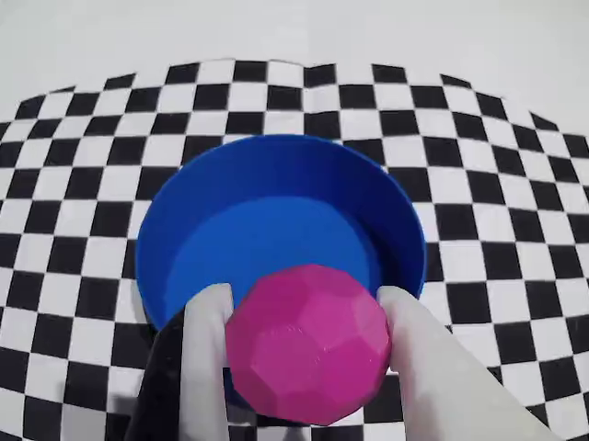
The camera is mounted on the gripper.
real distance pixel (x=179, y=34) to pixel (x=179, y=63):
3 centimeters
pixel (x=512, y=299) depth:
21 centimeters
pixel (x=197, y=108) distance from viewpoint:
26 centimeters
